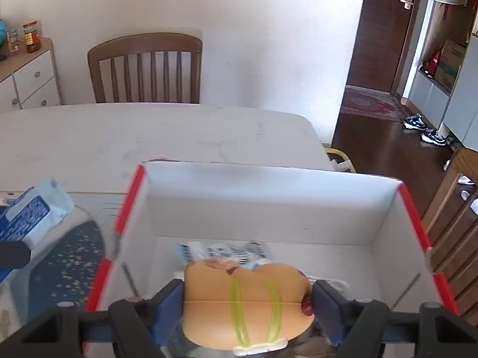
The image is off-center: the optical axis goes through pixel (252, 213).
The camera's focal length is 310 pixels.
Roughly where is the tan toy hot dog relative to the camera, in centimetres? Use x right, y down, z forward for the axes and give x, y, z.

(-0.1, 3.8, 13.2)

